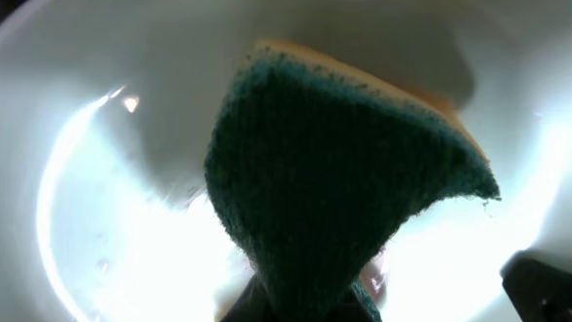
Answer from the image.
What distance is the surface at (535, 248) from the camera at (cm)? A rough figure will do. Answer: 11
Please determine how far apart the surface at (411, 36) and the surface at (535, 248) are. (in cm) A rough figure will do. Answer: 9
Along the viewing direction, how far away is the surface at (411, 36) (cm)? A rough figure will do. Answer: 8
